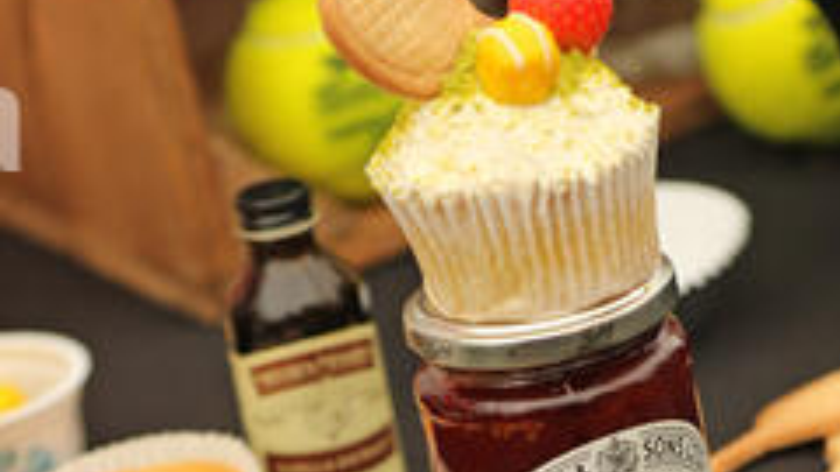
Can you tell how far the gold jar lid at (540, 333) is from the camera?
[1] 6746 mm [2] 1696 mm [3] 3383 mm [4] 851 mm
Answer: [4] 851 mm
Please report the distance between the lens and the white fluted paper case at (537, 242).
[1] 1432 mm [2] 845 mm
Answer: [2] 845 mm
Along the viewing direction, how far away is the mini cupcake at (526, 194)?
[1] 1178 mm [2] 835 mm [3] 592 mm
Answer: [2] 835 mm
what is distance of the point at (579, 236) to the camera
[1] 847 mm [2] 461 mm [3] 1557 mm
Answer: [1] 847 mm
